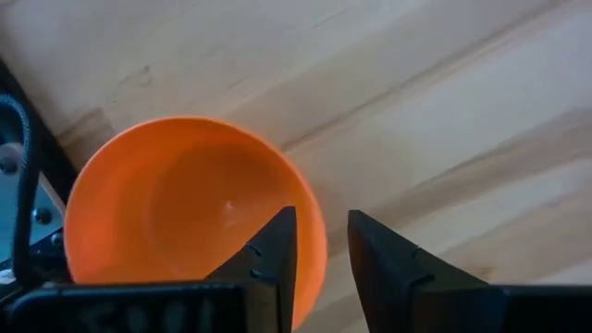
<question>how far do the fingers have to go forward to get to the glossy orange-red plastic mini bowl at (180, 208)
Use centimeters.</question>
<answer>Approx. 5.6 cm</answer>
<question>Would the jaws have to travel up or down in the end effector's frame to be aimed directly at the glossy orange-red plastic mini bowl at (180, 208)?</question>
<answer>Down</answer>
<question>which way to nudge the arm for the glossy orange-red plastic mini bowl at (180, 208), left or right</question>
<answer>Left</answer>
